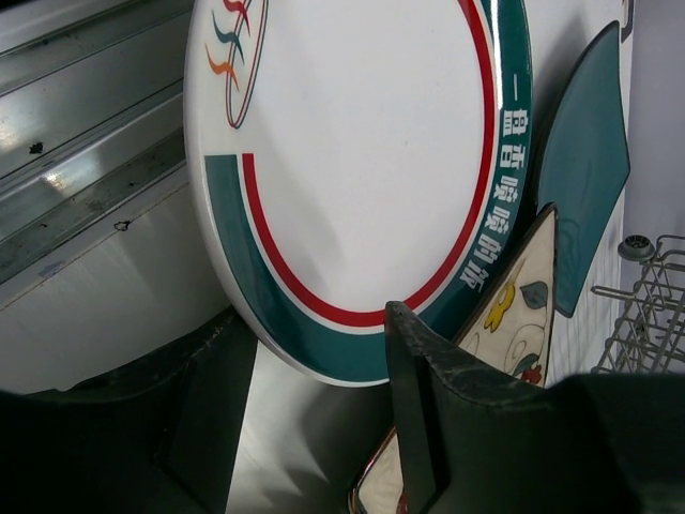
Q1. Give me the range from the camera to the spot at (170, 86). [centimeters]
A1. Approximately 15.3cm

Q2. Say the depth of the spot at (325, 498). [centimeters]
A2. Approximately 20.4cm

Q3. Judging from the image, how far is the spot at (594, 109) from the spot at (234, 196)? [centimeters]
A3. Approximately 31.0cm

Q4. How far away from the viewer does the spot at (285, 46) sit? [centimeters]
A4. Approximately 13.0cm

